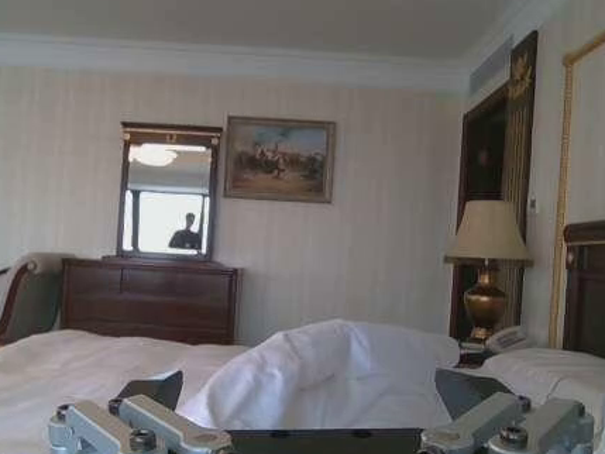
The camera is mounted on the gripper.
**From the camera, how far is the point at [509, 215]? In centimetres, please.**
281 centimetres

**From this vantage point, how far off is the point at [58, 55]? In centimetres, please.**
414 centimetres

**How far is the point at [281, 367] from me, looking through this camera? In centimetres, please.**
69 centimetres

